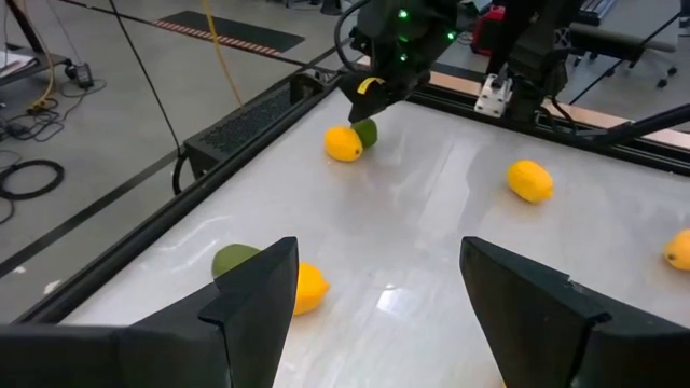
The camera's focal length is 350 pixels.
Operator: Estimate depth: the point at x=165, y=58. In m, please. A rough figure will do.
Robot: The camera is 2.70 m from the point at x=165, y=58.
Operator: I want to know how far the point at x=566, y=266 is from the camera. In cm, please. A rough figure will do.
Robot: 42 cm.
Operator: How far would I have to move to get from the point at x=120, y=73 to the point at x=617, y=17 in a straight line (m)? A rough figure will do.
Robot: 2.86 m
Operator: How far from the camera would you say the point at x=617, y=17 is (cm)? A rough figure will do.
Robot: Maybe 99 cm.
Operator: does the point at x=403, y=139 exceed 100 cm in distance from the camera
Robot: nope
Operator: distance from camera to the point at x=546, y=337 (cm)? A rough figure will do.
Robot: It's 7 cm away.
